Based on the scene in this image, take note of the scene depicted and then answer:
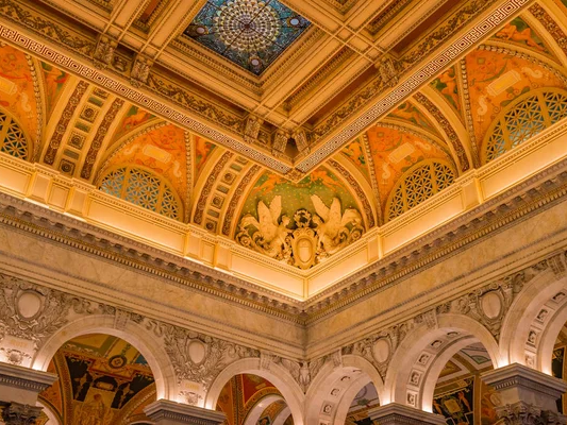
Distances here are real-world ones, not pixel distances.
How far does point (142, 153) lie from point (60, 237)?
2993mm

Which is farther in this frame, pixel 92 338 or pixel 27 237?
pixel 92 338

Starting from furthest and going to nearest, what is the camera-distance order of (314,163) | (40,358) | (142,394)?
1. (142,394)
2. (314,163)
3. (40,358)

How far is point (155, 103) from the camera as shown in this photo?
38.8ft

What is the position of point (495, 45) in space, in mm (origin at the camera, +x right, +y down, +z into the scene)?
(3770, -2984, 11596)

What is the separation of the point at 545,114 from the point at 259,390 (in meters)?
9.77

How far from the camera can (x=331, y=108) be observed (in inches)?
509

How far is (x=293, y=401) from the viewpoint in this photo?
13.7 m

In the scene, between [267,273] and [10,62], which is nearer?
[10,62]

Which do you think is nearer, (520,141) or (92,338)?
(520,141)

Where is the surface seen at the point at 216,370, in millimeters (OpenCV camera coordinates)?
(-1319, 3110, 12852)

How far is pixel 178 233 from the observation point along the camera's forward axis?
13.9 m

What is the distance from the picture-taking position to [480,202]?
12.0m

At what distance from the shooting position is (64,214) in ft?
39.0

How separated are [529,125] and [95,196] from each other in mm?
8422

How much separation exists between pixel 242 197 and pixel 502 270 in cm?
628

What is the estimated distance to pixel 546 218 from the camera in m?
10.5

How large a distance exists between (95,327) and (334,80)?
624 cm

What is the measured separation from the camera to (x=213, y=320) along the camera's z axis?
13.2 metres

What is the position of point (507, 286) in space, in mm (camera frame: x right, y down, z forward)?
(3707, 1221, 10752)

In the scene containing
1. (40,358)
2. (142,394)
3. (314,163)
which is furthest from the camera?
(142,394)

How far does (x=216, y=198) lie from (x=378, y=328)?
15.3ft

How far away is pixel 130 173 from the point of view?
14.0 m
